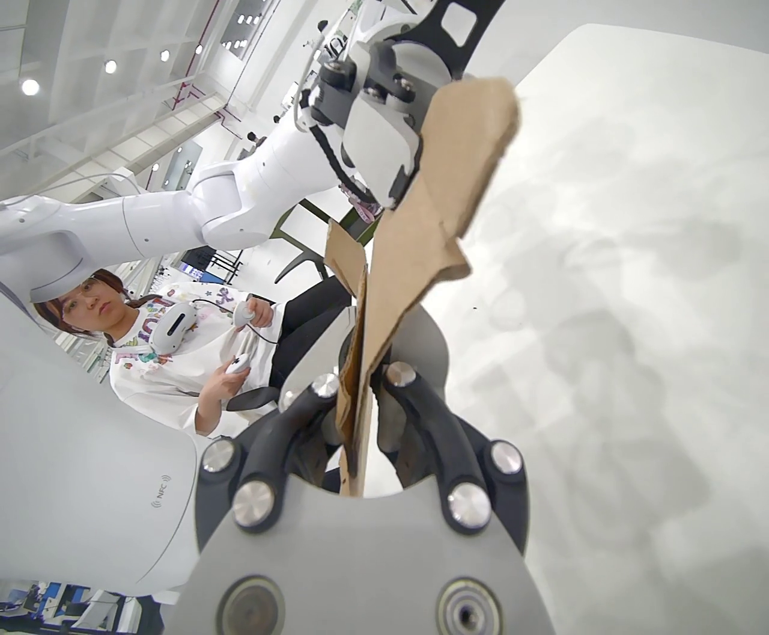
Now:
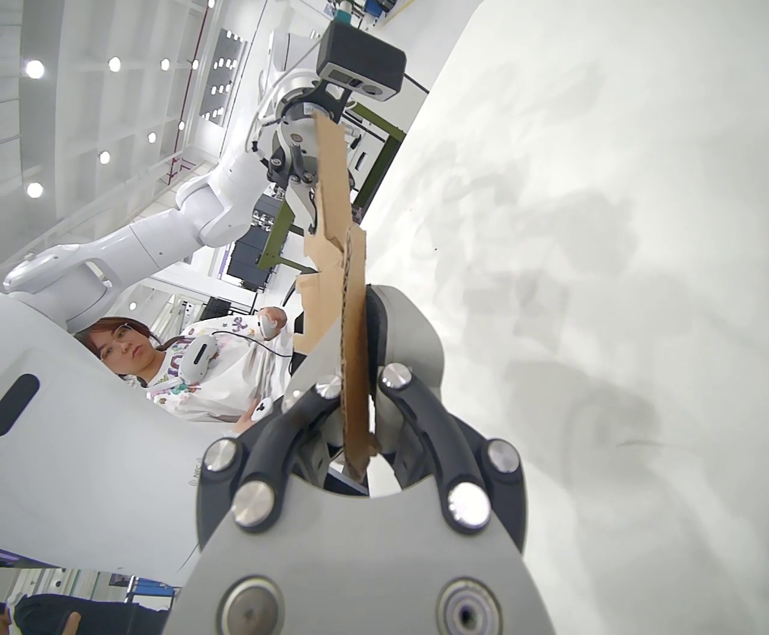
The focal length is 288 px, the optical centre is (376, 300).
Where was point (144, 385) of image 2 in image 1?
[110, 342]
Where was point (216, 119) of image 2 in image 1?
[237, 51]
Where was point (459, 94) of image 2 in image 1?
[537, 128]
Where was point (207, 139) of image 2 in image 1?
[223, 70]
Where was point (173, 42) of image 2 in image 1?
out of view
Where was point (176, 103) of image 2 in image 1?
[198, 24]
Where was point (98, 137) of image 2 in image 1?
[108, 44]
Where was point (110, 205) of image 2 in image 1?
[107, 120]
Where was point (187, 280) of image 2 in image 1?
hidden
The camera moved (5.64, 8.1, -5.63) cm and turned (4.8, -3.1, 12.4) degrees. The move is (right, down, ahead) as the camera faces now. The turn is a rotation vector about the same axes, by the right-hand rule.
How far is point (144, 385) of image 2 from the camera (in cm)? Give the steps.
Same point in image 1: (110, 342)
Lens distortion: too large to triangulate
Depth ≈ 84.5 cm
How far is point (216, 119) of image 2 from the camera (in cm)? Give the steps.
Same point in image 1: (237, 51)
Lens distortion: too large to triangulate
Depth ≈ 541.4 cm
